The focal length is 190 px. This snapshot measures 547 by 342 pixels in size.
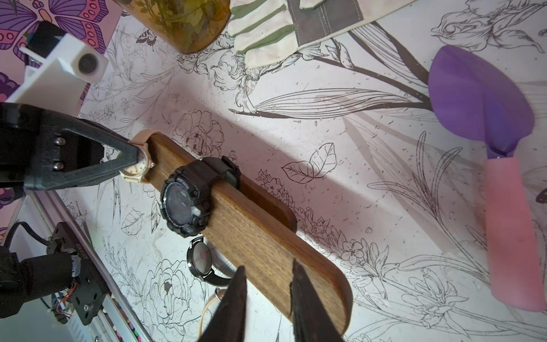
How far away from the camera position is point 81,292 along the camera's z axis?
0.338 meters

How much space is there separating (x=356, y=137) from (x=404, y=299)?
152 mm

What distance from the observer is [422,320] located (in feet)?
0.562

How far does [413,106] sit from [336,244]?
0.154 metres

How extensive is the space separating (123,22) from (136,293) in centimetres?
51.6

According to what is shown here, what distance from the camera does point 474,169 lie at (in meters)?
0.171

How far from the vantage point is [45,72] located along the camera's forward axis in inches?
6.92

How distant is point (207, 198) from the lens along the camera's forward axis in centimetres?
16.4

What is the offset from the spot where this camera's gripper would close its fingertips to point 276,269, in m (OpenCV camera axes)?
(0.005, 0.019, 0.046)

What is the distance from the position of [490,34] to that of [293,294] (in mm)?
277

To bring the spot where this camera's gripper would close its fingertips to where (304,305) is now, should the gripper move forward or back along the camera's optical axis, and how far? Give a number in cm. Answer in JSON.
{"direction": "back", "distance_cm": 2.6}

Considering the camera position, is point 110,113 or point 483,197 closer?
point 483,197

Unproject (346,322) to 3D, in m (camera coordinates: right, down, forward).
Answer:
(0.050, 0.093, 0.123)

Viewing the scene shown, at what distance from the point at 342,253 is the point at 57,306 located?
20.17 inches

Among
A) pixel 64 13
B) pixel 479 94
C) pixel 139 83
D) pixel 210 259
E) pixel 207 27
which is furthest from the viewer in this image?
pixel 64 13

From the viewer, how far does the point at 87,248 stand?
1.207 ft

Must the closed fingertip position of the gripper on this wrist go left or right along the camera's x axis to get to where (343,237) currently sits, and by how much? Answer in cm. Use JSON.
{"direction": "right", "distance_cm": 7.9}

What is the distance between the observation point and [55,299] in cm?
35.4

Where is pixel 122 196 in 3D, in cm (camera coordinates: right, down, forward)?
(-26.5, 4.9, 34.9)

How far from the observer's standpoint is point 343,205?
20.8 centimetres

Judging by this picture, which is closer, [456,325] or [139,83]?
[456,325]

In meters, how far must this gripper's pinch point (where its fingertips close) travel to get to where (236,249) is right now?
0.071

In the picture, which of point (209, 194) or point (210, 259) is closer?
point (209, 194)

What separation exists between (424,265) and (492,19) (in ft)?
0.736

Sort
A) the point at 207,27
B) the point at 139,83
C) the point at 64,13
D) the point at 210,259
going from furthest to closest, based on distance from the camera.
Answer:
the point at 64,13 → the point at 139,83 → the point at 207,27 → the point at 210,259

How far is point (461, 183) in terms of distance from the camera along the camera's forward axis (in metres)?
0.174

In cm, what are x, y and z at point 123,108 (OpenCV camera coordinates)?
(-29.0, -10.9, 38.4)
